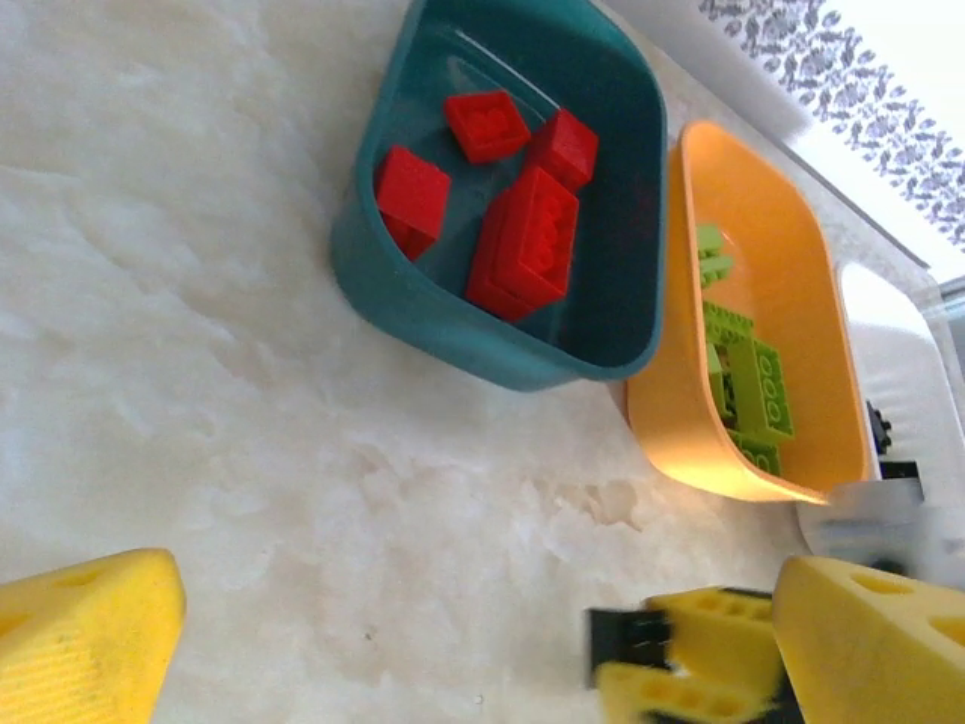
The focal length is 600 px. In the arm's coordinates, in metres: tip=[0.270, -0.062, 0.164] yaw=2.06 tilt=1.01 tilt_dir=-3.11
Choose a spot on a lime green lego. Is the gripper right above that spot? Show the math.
Lime green lego: pixel (756, 361)
Where the gripper would land: (228, 603)
Gap right in the picture ≈ 0.304 m
Gap up in the picture ≈ 0.156 m
Picture right, in the arm's axes = (cos(yaw), sin(yaw)) = (cos(2.06), sin(2.06)) = (-0.470, 0.883)
Picture up, in the arm's axes = (-sin(yaw), cos(yaw)) = (-0.883, -0.470)
Move = gap right · picture right + gap up · picture up = 0.304 · (-0.470, 0.883) + 0.156 · (-0.883, -0.470) = (-0.281, 0.195) m
Target = tip + move = (0.270, -0.062) + (-0.281, 0.195) = (-0.011, 0.133) m
Length of the move = √((-0.281)² + 0.195²) = 0.342 m
Lined up (within 0.02 m)? 0.342 ≥ 0.02, so no
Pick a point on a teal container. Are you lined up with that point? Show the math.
Teal container: pixel (558, 53)
Where the gripper would land: (228, 603)
Gap right in the picture ≈ 0.136 m
Gap up in the picture ≈ 0.325 m
Picture right, in the arm's axes = (cos(yaw), sin(yaw)) = (cos(2.06), sin(2.06)) = (-0.470, 0.883)
Picture up, in the arm's axes = (-sin(yaw), cos(yaw)) = (-0.883, -0.470)
Move = gap right · picture right + gap up · picture up = 0.136 · (-0.470, 0.883) + 0.325 · (-0.883, -0.470) = (-0.351, -0.033) m
Target = tip + move = (0.270, -0.062) + (-0.351, -0.033) = (-0.081, -0.095) m
Length of the move = √((-0.351)² + (-0.033)²) = 0.353 m
Lined up (within 0.02 m)? 0.353 ≥ 0.02, so no
